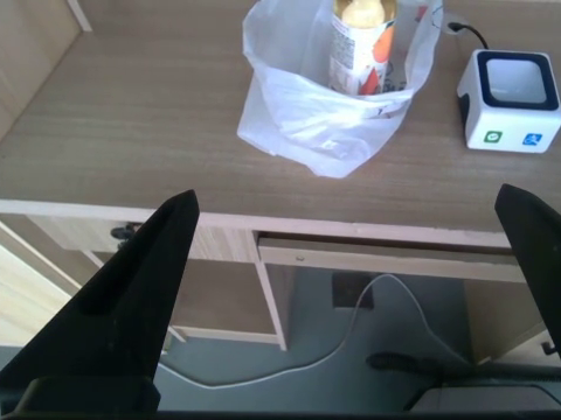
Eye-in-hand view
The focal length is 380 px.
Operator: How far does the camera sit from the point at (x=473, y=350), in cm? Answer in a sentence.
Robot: The distance between the lens and the point at (x=473, y=350) is 93.0 cm.
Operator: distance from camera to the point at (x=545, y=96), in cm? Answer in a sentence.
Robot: Measured from the camera, the point at (x=545, y=96) is 40.7 cm away.
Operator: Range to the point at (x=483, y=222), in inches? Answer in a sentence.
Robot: The point at (x=483, y=222) lies at roughly 15.1 in from the camera.
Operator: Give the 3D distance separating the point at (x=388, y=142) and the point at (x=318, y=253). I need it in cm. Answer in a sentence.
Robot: The direct distance between the point at (x=388, y=142) and the point at (x=318, y=253) works out to 16.0 cm.
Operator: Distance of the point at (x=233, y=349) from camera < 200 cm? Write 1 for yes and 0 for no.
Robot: 1
